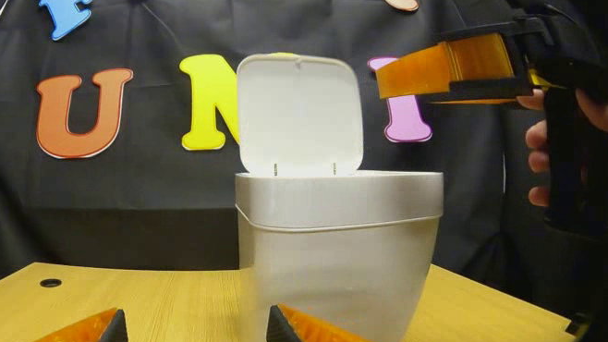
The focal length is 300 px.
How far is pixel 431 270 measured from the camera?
653 mm

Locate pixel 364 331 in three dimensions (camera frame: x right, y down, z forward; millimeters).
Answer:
(71, 164, 239)

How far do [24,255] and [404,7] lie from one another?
4.968ft

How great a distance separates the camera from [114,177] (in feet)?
1.937

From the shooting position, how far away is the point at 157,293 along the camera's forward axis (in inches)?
18.66

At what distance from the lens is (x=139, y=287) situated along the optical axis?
48.6cm

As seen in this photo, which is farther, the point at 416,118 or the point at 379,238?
the point at 416,118

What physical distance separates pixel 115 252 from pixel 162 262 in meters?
0.124

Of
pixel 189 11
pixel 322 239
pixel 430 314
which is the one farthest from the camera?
pixel 189 11

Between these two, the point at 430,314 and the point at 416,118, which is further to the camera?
the point at 416,118

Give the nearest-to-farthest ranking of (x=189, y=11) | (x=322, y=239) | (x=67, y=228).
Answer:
(x=322, y=239), (x=67, y=228), (x=189, y=11)

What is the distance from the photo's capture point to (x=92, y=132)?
0.583 meters

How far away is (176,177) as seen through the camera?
2.090 feet

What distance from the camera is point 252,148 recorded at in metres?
0.385

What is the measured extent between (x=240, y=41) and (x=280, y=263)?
2.339ft

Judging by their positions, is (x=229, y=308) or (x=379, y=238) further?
(x=229, y=308)

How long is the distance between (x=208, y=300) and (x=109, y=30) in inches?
32.70

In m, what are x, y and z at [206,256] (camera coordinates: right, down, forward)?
(-0.224, 0.233, 0.648)

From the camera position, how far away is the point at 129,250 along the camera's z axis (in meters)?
0.592

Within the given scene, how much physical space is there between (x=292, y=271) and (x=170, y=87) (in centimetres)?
62.8

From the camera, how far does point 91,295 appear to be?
0.405m

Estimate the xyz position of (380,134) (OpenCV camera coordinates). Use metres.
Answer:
(0.215, -0.112, 0.792)

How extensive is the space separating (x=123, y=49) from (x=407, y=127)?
2.678 ft
